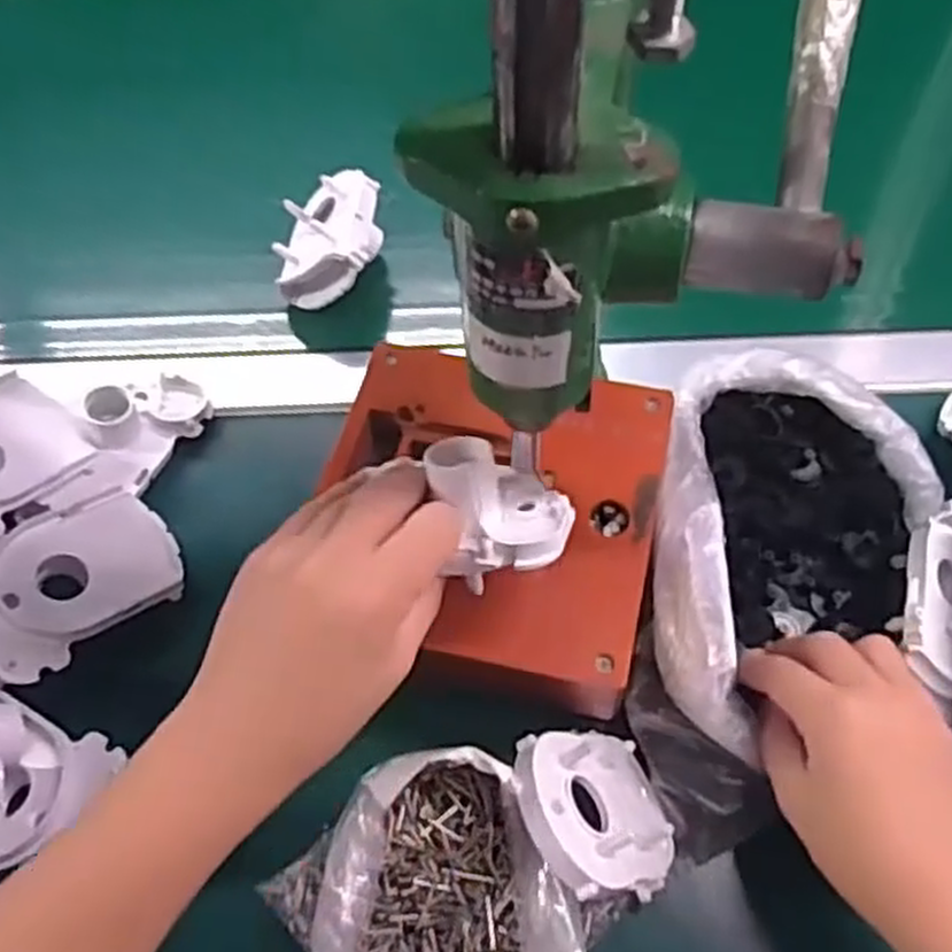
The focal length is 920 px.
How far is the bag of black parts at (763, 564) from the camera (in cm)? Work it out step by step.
Endpoints: (785, 352), (697, 862)
Physical size ~ 24.2 cm
Apparent size = sqrt((785 - 697)**2 + (862 - 352)**2) = 518 px
Distance = focal length * physical size / apparent size = 920 * 24.2 / 518 = 43.0 cm
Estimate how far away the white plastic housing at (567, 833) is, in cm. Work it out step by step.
Endpoints: (563, 731), (644, 902)
Physical size ~ 7.7 cm
Apparent size = sqrt((644 - 563)**2 + (902 - 731)**2) = 189 px
Distance = focal length * physical size / apparent size = 920 * 7.7 / 189 = 37.5 cm
